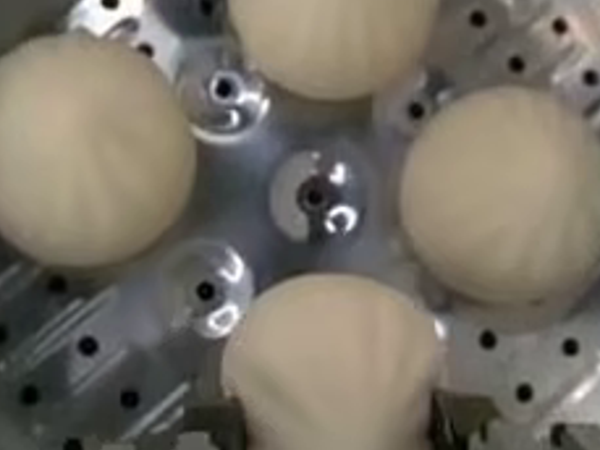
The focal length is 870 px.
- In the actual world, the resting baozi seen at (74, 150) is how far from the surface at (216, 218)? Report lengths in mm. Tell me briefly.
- Roughly 63 millimeters.
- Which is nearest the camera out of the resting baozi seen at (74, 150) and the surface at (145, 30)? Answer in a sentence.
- The resting baozi seen at (74, 150) is closer to the camera.
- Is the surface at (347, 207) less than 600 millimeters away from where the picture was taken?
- Yes.
